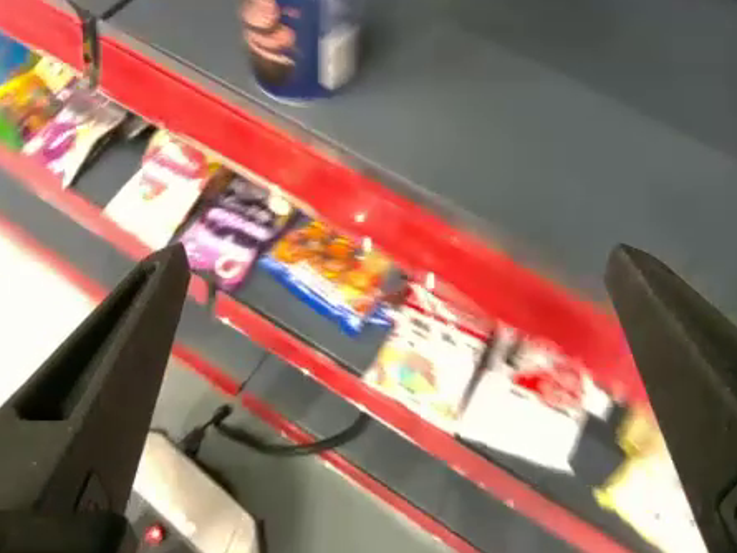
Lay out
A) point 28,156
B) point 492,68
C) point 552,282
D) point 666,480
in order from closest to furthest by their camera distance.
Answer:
point 552,282 → point 492,68 → point 666,480 → point 28,156

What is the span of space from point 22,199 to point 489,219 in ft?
4.071

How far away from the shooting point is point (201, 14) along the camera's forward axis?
14.94 inches

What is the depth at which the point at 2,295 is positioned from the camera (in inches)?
47.12

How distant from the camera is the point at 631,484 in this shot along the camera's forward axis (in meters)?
0.643

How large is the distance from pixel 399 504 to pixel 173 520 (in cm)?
41.8

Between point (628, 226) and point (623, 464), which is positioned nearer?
point (628, 226)

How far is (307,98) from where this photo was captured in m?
0.339

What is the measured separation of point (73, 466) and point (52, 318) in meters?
1.297

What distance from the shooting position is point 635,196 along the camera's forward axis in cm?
32.6

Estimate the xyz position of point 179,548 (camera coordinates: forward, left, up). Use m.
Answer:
(0.889, 0.318, -0.459)

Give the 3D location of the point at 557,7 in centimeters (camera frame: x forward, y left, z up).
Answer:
(39.9, -13.8, 19.7)

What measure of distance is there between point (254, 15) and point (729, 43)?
34.0 centimetres

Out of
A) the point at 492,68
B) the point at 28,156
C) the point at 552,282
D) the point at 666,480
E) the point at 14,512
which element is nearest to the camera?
the point at 14,512

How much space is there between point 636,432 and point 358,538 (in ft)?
2.057

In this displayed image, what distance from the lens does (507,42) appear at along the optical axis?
1.245ft

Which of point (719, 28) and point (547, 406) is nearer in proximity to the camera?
point (719, 28)

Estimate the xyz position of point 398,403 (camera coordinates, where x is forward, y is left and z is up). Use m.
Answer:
(0.687, -0.037, -0.161)

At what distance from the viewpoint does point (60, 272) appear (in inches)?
46.51

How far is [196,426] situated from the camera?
3.741 ft

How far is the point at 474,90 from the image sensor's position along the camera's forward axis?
0.357 meters

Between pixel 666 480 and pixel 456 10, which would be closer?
pixel 456 10

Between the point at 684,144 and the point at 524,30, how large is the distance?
0.439ft
